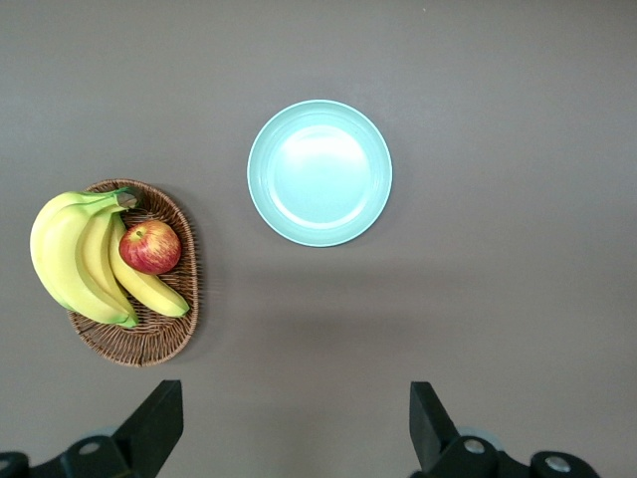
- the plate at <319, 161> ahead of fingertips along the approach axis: 39cm
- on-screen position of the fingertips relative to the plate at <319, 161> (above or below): below
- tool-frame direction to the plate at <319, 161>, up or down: up
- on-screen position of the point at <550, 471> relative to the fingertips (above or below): below
